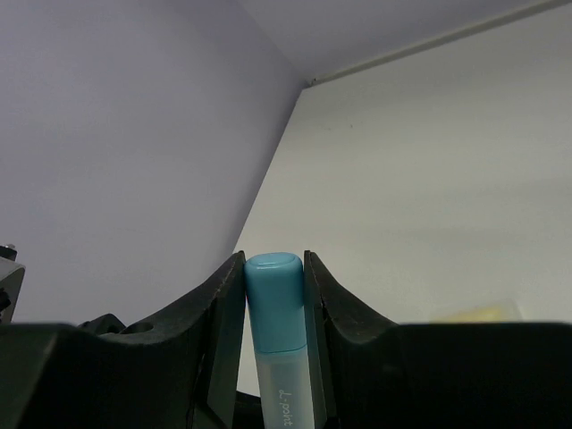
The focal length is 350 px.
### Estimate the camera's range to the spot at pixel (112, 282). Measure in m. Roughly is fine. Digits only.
0.53

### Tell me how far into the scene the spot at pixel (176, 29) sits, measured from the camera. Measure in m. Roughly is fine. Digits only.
0.58

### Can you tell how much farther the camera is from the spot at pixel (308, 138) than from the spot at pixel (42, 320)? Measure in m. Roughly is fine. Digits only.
0.19

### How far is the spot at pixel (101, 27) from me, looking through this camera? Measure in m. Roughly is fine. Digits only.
0.50

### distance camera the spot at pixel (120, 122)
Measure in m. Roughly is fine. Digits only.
0.52

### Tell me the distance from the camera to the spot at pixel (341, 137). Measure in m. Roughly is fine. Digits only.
0.59

